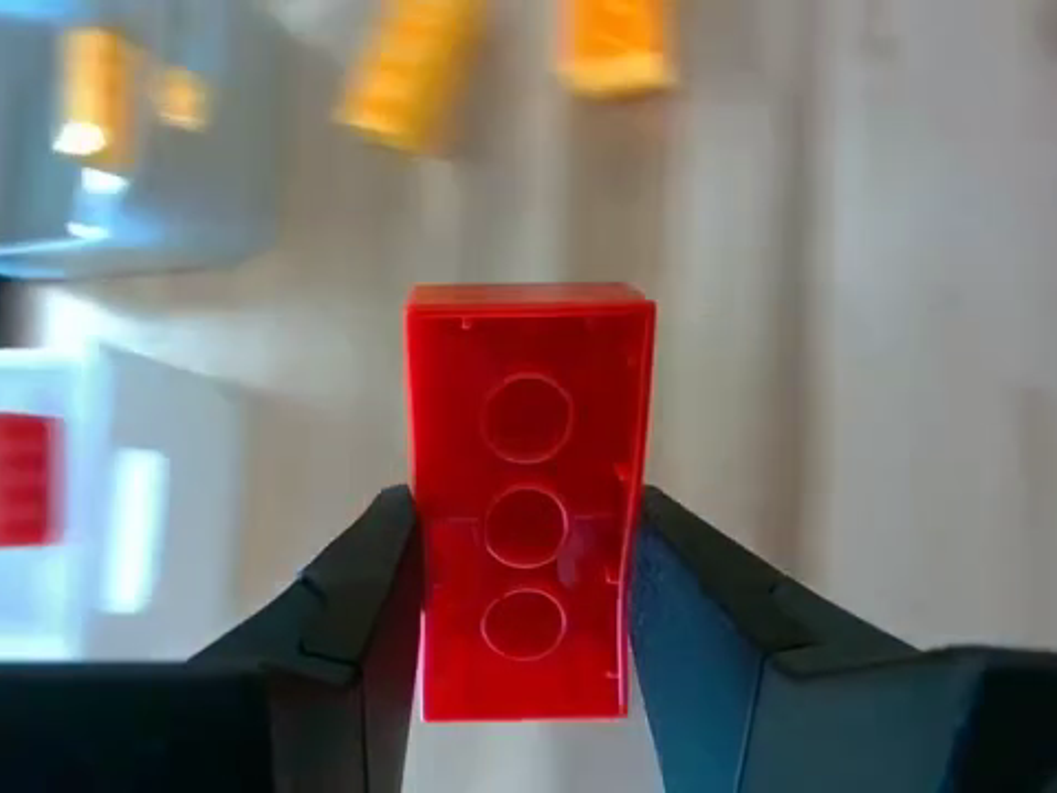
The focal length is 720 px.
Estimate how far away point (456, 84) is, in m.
0.28
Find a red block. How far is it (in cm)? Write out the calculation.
Position in the image: (527, 353)
Opposite edges: (417, 502), (637, 502)
Size in the image = 637 − 417 = 220 px
Real size ≈ 2.9 cm
Distance = focal length × real size ÷ size in the image = 720 × 2.9 ÷ 220 = 9.5 cm
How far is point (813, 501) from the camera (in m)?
0.21
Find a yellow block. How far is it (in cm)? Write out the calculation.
Position in the image: (410, 75)
Opposite edges: (369, 45), (460, 83)
Size in the image = √((460 − 369)² + (83 − 45)²) = 99 px
Real size ≈ 3.9 cm
Distance = focal length × real size ÷ size in the image = 720 × 3.9 ÷ 99 = 28.4 cm
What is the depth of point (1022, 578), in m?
0.19
